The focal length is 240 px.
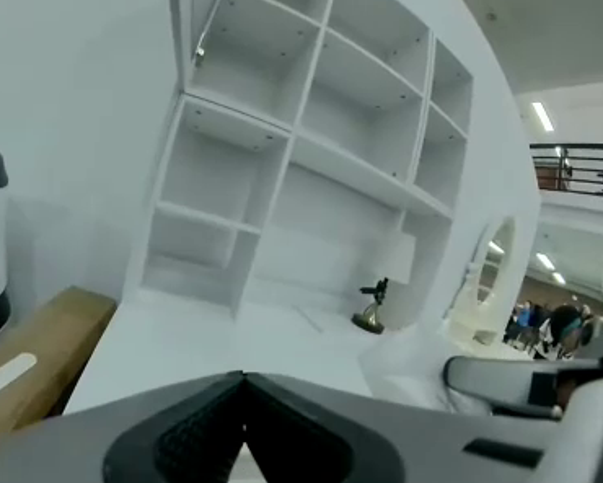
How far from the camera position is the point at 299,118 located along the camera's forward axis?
1.936 feet

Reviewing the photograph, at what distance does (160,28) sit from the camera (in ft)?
1.973

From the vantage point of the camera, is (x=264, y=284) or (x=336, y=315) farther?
(x=336, y=315)

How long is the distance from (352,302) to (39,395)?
1080 millimetres

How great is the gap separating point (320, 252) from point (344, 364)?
0.466 m

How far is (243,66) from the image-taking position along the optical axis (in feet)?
2.363

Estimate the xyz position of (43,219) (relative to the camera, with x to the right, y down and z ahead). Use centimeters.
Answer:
(-85.2, -8.5, 54.2)

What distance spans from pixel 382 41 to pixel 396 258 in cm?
89.2

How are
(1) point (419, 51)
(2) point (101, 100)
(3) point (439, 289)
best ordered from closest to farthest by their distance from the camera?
(2) point (101, 100) < (1) point (419, 51) < (3) point (439, 289)

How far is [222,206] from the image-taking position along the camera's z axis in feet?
2.550

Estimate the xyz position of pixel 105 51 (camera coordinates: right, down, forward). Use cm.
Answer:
(-61.2, -66.2, 53.7)

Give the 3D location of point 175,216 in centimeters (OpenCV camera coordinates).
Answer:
(-40.7, -8.6, 72.7)

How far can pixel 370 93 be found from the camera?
33.32 inches

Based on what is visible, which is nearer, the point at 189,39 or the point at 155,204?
the point at 189,39

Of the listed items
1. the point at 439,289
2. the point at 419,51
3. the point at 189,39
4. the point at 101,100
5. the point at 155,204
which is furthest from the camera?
the point at 439,289

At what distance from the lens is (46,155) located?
1.691 ft

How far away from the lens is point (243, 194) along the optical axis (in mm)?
802

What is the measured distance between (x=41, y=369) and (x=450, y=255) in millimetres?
1722

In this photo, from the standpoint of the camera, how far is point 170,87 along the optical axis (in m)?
0.659

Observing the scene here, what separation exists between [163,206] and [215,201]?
0.285m

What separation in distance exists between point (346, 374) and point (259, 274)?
465 mm

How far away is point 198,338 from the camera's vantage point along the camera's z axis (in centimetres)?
48.0
